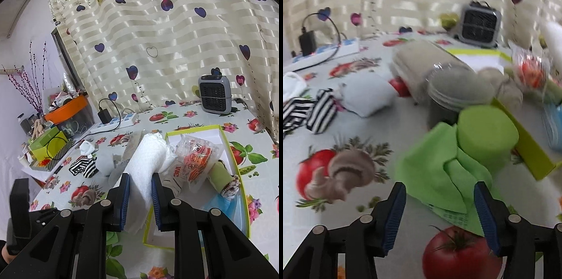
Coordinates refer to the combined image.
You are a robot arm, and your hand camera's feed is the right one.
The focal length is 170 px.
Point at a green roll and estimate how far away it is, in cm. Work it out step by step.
Position in the image: (487, 134)
Edges: (460, 113), (510, 151)
Size in the image = √((510 - 460)² + (151 - 113)²) = 63 px
Real size ≈ 4.9 cm
Depth = focal length × real size / size in the image = 170 × 4.9 / 63 = 13.2 cm
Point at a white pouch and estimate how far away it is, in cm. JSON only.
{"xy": [367, 95], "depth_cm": 18.4}
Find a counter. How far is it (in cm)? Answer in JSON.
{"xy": [301, 126], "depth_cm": 18.6}
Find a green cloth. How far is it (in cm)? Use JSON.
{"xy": [436, 167], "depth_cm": 13.6}
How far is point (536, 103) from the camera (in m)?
0.267
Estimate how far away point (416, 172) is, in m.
0.138
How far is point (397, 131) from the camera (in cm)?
19.5
